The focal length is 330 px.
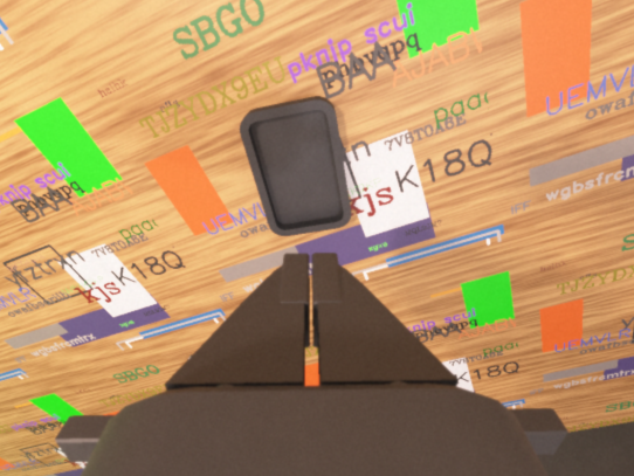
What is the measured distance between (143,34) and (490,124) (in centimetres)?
21.7

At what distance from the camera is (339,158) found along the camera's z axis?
0.704ft

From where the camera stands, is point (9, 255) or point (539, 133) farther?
point (9, 255)

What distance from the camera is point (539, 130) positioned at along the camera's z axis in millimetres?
216

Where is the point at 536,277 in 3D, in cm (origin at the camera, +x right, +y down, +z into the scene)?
(18.5, 3.3, 28.6)

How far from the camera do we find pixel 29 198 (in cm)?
24.4

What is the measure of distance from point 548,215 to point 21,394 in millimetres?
564

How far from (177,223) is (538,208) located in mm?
272

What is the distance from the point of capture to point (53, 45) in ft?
0.616

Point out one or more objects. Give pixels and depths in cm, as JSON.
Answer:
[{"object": "tray", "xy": [297, 165], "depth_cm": 22.6}]

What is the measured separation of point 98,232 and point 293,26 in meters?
0.210

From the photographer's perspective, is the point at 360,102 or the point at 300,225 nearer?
the point at 360,102

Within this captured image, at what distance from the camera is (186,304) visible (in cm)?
30.5

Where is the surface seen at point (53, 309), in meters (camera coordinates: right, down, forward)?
(-0.244, 0.065, 0.309)

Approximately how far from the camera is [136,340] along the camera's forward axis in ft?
1.092

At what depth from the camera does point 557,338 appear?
32.8 centimetres

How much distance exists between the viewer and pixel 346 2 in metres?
0.177
